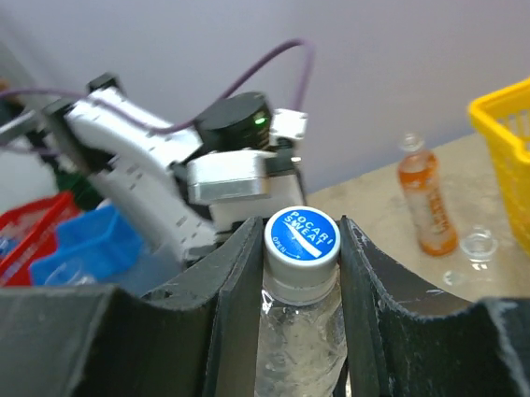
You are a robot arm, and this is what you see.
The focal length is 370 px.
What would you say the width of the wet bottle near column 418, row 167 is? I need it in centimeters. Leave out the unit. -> 4.9
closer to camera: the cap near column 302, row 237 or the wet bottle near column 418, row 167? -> cap
